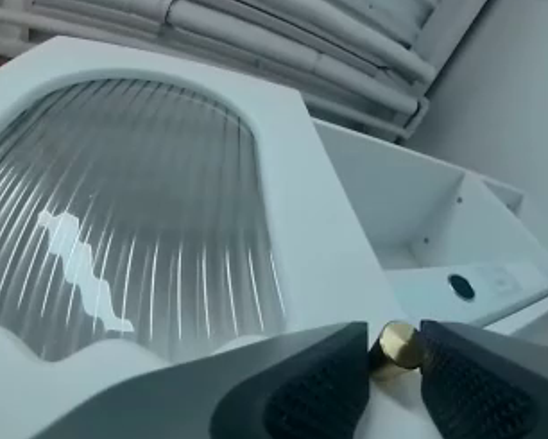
Locate the brass knob and estimate the distance from the camera (centimeters).

<394, 343>, 10.1 centimetres

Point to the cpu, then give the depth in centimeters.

not visible

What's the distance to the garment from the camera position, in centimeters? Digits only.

no garment visible

